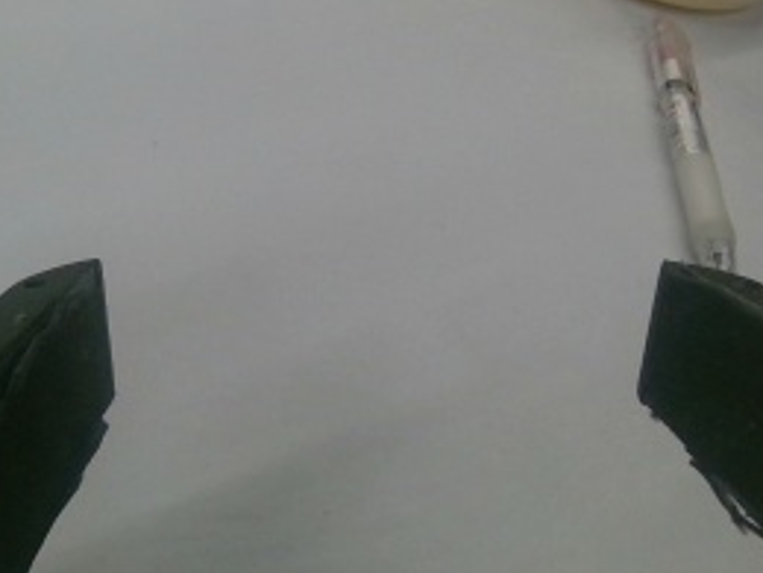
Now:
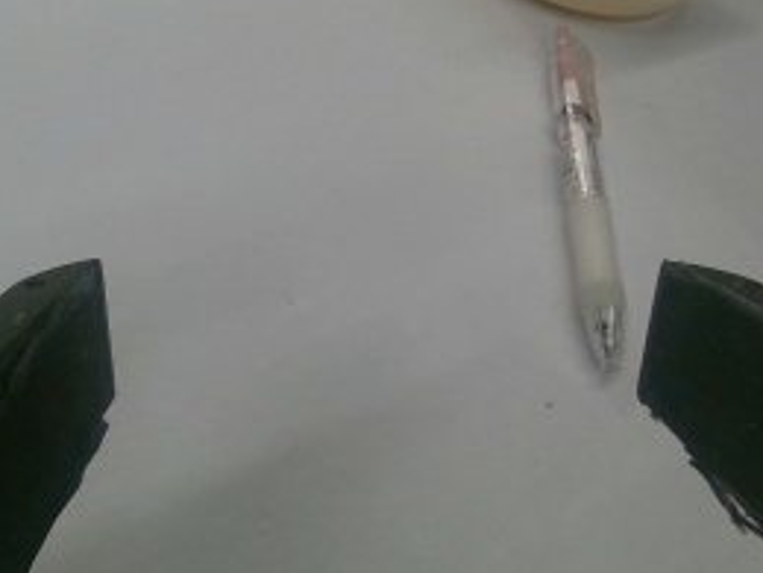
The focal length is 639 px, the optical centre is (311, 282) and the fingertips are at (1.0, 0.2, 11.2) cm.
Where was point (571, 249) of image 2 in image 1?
[681, 200]
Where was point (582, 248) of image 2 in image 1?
[692, 197]
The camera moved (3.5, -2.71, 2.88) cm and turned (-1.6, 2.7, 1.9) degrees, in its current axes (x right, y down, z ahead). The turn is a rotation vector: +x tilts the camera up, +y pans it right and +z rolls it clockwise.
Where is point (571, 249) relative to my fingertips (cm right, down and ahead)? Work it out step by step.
Same point in image 1: (681, 200)
Lens distortion: small
With the camera's turn undone = (681, 200) rotated by (1.6, -2.7, -1.9) degrees = (640, 173)
Disparity in y = 173 − 249 = -76 px
Pixels from centre = 173 − 282 = -109 px
Depth = (focal length × move down − pixels from centre × move ahead) ÷ disparity = (639 × (-2.71) − (-109) × 2.88) ÷ (-76) = (-1731.69 − (-313.92)) ÷ (-76) = -1417.77 ÷ (-76) = 18.7 cm
Right of the camera = (x − centre x) × depth ÷ focal length = (571 − 311) × 18.7 ÷ 639 = 7.6 cm
Down from the camera = (y − centre y) × depth ÷ focal length = (249 − 282) × 18.7 ÷ 639 = -1.0 cm
Offset = (right, down, depth) − fingertips = (7.6, -1.0, 18.7) − (1.0, 0.2, 11.2) = (6.6, -1.2, 7.5) cm
Between the fingers? no
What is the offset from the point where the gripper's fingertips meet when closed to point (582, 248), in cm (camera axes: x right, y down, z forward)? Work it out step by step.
Same point in image 1: (692, 197)
Lens distortion: small
With the camera's turn undone = (692, 197) rotated by (1.6, -2.7, -1.9) degrees = (651, 169)
Disparity in y = 169 − 248 = -79 px
Pixels from centre = 169 − 282 = -113 px
Depth = (focal length × move down − pixels from centre × move ahead) ÷ disparity = (639 × (-2.71) − (-113) × 2.88) ÷ (-79) = (-1731.69 − (-325.44)) ÷ (-79) = -1406.25 ÷ (-79) = 17.8 cm
Right of the camera = (x − centre x) × depth ÷ focal length = (582 − 311) × 17.8 ÷ 639 = 7.5 cm
Down from the camera = (y − centre y) × depth ÷ focal length = (248 − 282) × 17.8 ÷ 639 = -0.9 cm
Offset = (right, down, depth) − fingertips = (7.5, -0.9, 17.8) − (1.0, 0.2, 11.2) = (6.5, -1.1, 6.6) cm
Between the fingers? no
